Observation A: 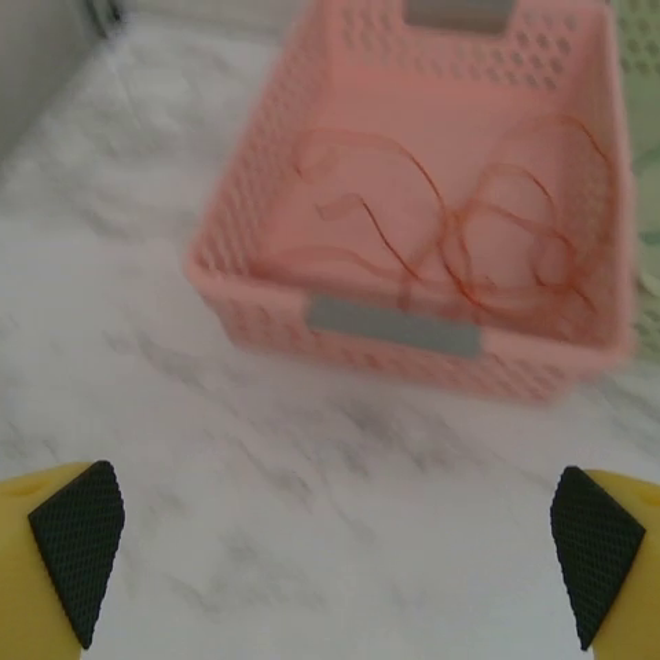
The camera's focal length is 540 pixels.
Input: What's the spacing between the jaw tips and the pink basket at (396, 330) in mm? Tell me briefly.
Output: About 150mm from the pink basket at (396, 330).
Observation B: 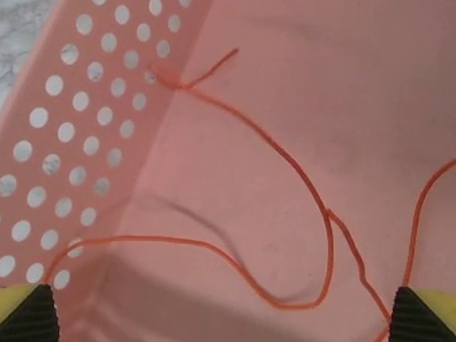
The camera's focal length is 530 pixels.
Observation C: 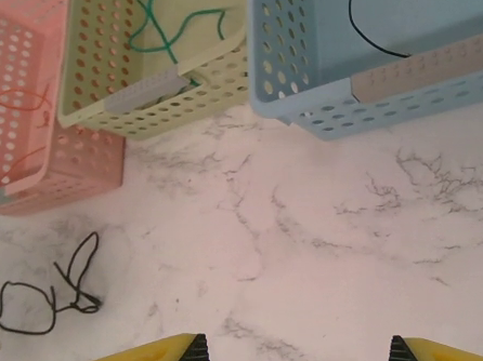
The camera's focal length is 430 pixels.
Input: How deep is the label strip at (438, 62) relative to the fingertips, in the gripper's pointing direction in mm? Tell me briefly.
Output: The label strip at (438, 62): 138mm.
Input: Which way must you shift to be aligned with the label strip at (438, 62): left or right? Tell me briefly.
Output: Right.
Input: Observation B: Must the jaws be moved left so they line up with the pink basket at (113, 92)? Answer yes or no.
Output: yes
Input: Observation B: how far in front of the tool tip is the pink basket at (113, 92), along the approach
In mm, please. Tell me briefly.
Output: About 156mm, forward only.
